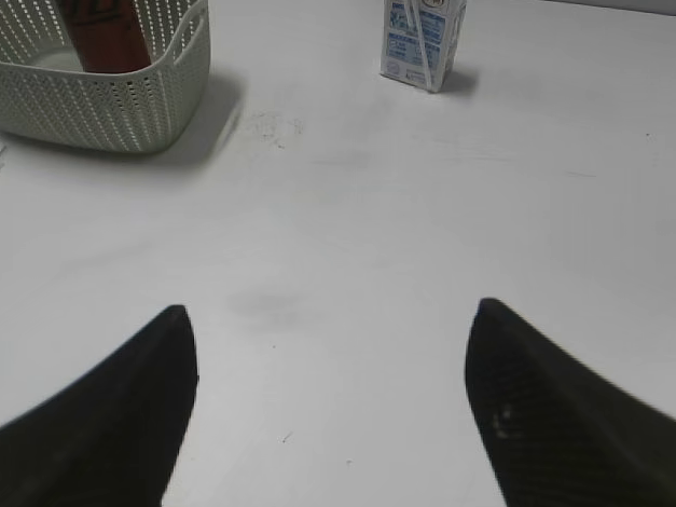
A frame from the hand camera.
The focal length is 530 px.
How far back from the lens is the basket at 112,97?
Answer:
372 mm
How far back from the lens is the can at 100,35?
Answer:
373 mm
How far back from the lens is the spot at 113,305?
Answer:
361 mm
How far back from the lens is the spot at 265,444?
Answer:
307 mm
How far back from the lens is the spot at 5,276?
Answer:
374 mm
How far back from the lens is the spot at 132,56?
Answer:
396 mm
